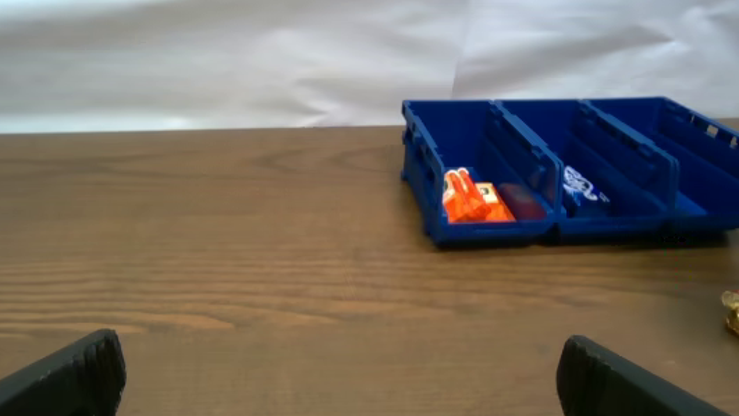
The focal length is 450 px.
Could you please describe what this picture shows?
A blue container with three compartments, some holding small wrapped packets, sits on a wood-grain table in front of a white backdrop, with a shiny gold item at the right edge and two dark gripper fingers in the foreground.
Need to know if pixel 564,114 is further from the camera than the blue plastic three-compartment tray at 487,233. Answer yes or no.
Yes
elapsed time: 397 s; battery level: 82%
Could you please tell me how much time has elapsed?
The elapsed time is 397 s.
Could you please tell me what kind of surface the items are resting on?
They are resting on a brown tabletop with a wood-grain look.
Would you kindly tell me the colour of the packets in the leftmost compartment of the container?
The packets there are mainly orange.
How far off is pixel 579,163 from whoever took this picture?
Along the camera's viewing axis, pixel 579,163 is 0.487 meters out.
